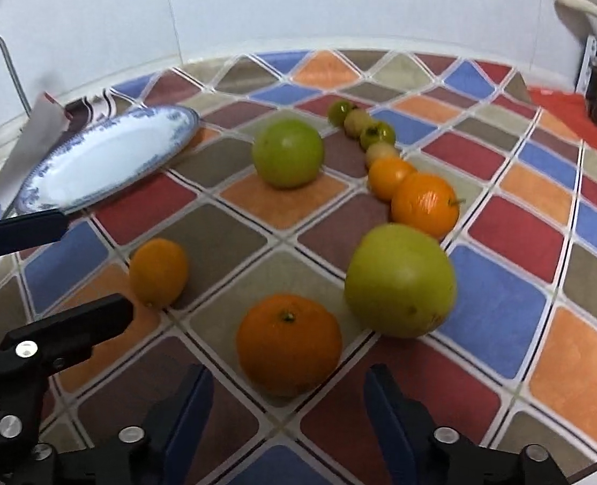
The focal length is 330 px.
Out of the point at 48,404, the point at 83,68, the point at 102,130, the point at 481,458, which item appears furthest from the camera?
the point at 83,68

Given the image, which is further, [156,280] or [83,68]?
[83,68]

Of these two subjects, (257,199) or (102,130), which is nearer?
(257,199)

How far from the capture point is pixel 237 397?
127 millimetres

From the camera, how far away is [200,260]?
18.6 cm

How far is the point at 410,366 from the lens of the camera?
0.436 ft

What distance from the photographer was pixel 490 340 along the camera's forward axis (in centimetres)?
13.8

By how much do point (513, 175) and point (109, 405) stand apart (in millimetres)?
334

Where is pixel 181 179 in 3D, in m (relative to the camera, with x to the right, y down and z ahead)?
(-0.093, -0.052, 0.252)

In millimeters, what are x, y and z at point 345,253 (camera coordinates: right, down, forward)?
(27, 6, 184)

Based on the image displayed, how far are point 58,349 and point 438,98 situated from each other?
0.44m

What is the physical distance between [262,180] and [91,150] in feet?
0.78

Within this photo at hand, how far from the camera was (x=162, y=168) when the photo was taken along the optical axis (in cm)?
27.0

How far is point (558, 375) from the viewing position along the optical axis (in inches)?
4.66

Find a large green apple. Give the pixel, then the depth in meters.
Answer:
(399,280), 0.119 meters

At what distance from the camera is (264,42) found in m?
0.41

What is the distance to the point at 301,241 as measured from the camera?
0.631 feet

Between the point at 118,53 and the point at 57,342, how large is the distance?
0.48m
